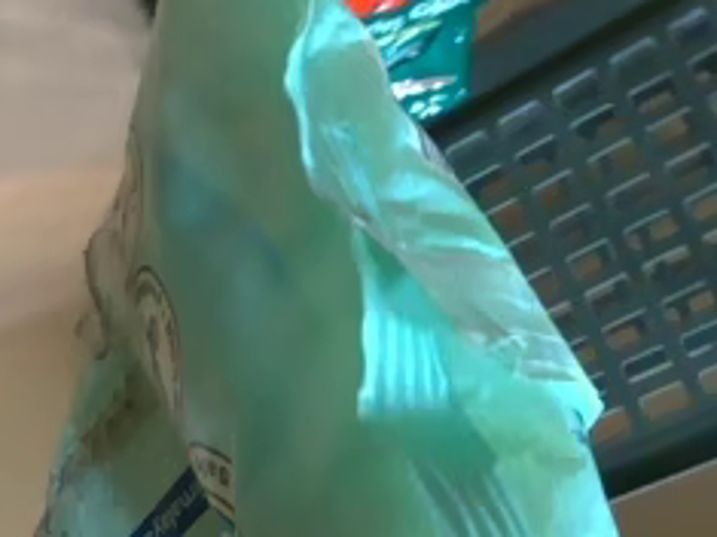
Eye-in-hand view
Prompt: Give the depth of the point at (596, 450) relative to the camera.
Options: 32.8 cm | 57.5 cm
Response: 57.5 cm

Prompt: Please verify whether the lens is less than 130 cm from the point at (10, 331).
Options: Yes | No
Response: Yes

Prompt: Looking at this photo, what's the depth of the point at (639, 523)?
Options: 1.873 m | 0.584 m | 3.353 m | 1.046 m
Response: 1.046 m

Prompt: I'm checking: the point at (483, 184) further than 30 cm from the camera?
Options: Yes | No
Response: Yes

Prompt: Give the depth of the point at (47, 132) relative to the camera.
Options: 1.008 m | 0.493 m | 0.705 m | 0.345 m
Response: 0.345 m

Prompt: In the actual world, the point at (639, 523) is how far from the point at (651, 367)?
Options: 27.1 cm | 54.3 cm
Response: 54.3 cm

